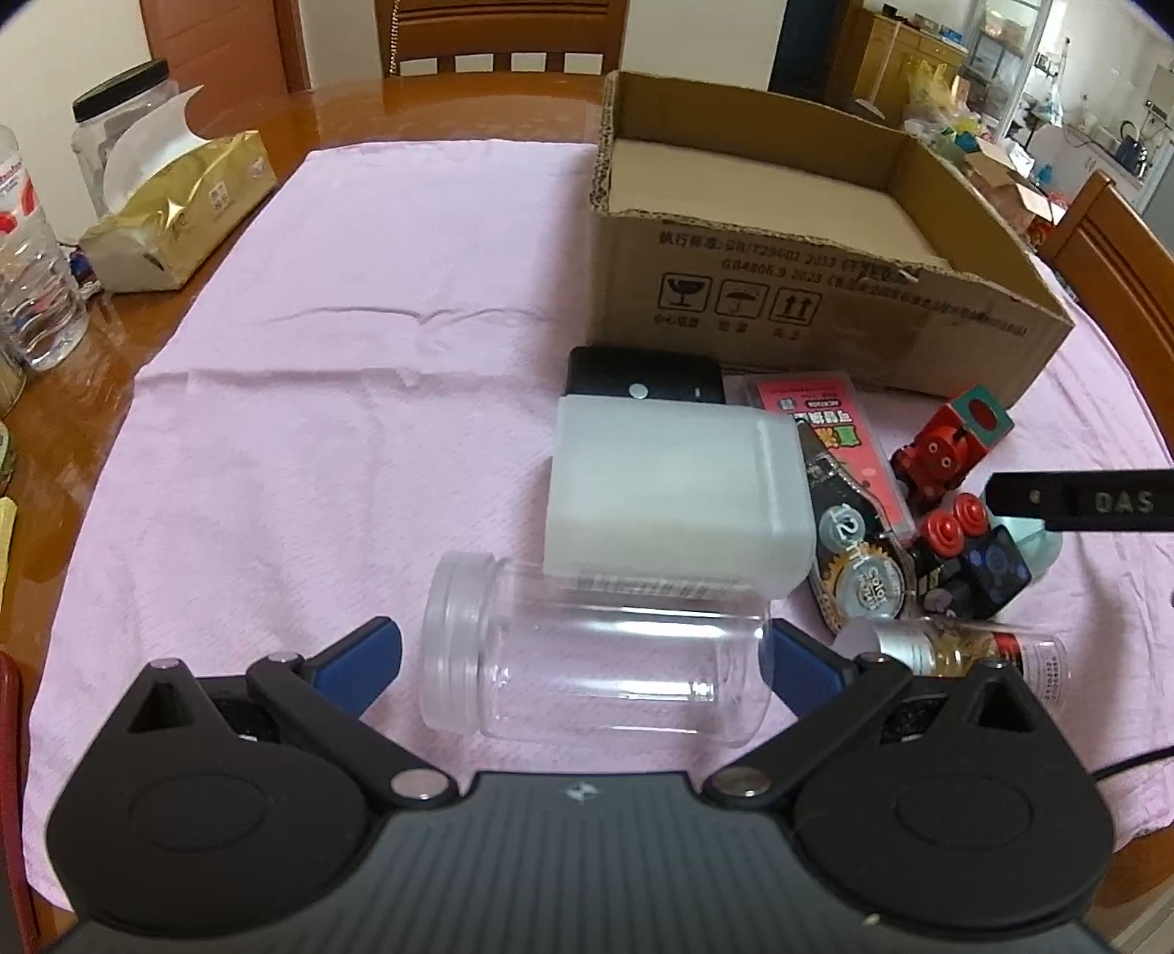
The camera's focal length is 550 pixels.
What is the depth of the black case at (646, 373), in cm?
24.5
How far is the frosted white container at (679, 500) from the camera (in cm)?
17.4
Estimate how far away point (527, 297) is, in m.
0.266
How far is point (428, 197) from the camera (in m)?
0.320
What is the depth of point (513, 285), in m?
0.270
